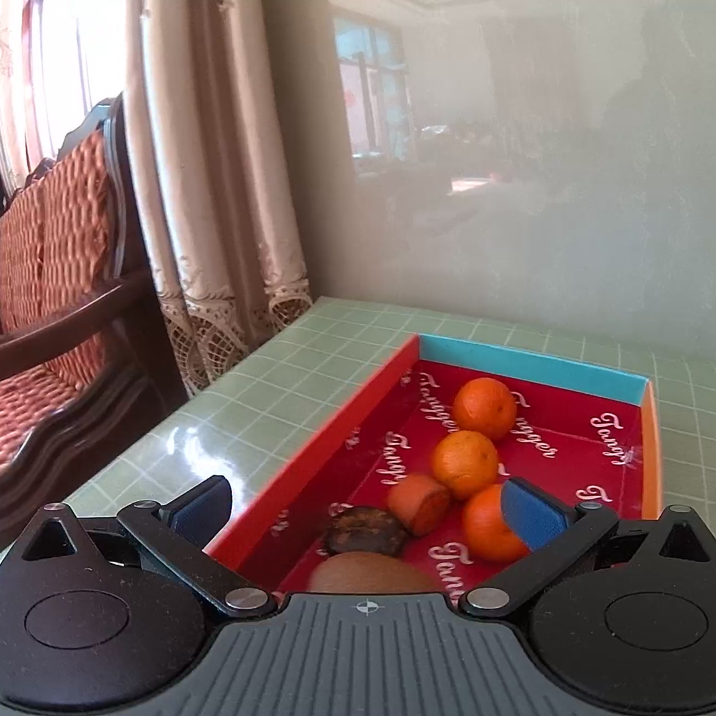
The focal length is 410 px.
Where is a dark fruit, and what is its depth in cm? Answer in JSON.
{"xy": [365, 532], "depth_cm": 18.3}
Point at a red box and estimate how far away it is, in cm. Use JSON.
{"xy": [533, 368], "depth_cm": 25.3}
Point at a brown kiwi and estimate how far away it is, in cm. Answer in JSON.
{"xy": [368, 576], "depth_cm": 14.6}
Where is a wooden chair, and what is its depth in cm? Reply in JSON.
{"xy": [38, 342], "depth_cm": 39.9}
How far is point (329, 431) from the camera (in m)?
0.211
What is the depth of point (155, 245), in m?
0.452
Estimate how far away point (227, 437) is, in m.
0.296
